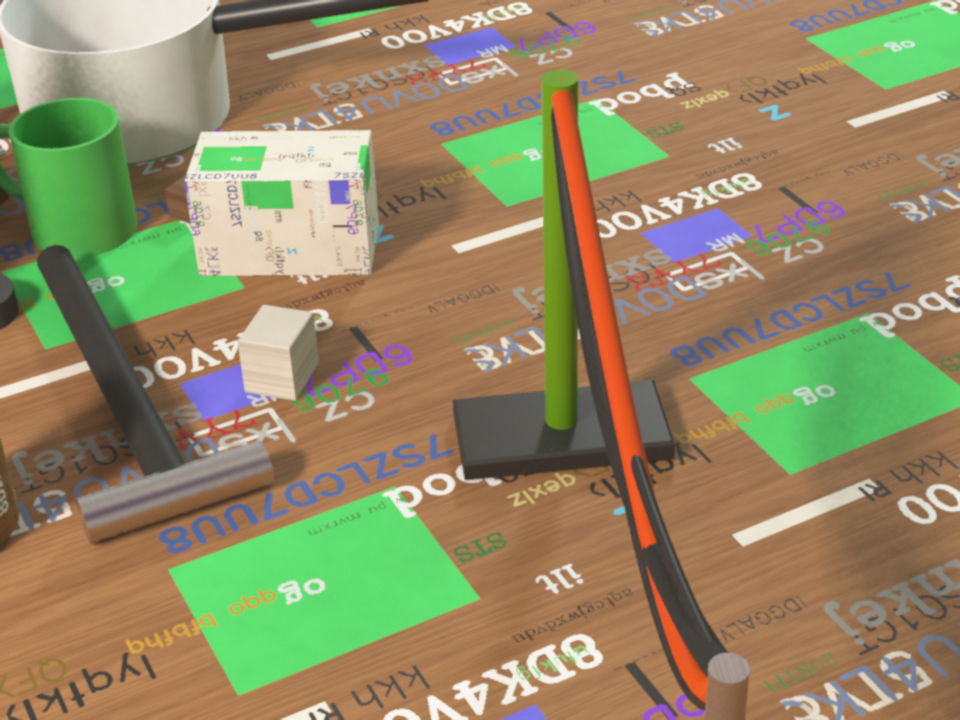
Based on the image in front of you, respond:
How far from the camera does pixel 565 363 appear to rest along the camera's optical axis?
990mm

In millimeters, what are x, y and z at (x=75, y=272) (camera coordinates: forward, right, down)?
(1157, -273, -59)

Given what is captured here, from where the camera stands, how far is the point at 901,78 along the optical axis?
4.555 ft

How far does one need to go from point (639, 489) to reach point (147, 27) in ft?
2.742

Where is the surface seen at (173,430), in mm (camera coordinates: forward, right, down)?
(1055, -189, 43)

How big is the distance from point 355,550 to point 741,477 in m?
0.230

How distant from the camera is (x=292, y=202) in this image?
115.1 centimetres

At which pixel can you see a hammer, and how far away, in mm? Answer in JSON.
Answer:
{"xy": [141, 425], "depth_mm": 1019}

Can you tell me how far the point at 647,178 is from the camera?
1.276 metres

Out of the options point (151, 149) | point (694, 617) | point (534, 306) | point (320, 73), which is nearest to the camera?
point (694, 617)

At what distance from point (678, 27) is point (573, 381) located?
22.53 inches

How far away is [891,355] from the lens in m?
1.092

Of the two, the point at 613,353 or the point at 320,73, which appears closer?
the point at 613,353

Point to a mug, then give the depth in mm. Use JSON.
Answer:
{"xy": [74, 179], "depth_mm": 1178}

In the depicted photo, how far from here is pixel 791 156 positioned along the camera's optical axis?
129.5 cm

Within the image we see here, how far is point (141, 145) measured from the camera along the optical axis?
1.314 metres

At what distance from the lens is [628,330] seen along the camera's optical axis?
3.684ft

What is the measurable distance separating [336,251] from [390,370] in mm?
119

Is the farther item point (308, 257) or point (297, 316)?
point (308, 257)
